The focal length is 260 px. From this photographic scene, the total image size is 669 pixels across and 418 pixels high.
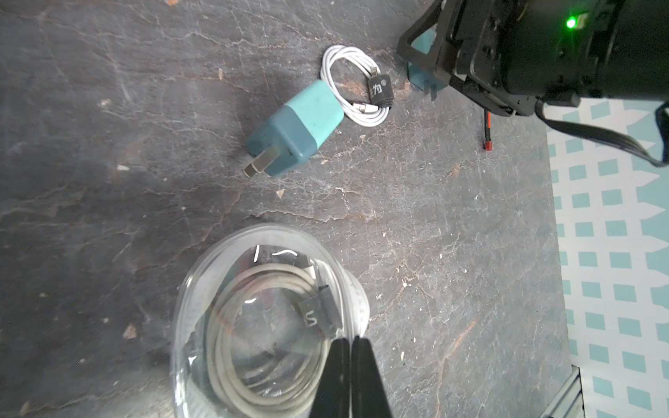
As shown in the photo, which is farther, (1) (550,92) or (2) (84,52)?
(1) (550,92)

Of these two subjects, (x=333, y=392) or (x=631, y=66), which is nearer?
(x=333, y=392)

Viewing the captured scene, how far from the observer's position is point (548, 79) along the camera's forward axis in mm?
152

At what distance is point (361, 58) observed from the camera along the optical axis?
21.8 centimetres

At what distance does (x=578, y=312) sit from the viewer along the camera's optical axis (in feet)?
1.80

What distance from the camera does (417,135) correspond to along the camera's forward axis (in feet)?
0.87

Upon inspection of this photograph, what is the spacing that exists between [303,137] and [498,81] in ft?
0.48

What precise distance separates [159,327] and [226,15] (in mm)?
165

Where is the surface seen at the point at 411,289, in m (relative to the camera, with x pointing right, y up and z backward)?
(0.071, -0.069, -0.237)

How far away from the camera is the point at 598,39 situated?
12.9 cm

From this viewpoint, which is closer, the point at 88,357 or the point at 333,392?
the point at 333,392

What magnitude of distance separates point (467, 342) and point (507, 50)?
0.27 m

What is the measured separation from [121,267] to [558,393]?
0.67 meters

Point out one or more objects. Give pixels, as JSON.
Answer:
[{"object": "clear pouch", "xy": [261, 324]}]

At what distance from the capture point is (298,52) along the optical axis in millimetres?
188

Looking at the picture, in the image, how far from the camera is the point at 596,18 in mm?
131

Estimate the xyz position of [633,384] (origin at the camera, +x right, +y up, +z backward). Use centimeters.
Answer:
(57.9, -31.8, -47.7)

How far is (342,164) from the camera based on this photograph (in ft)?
0.67
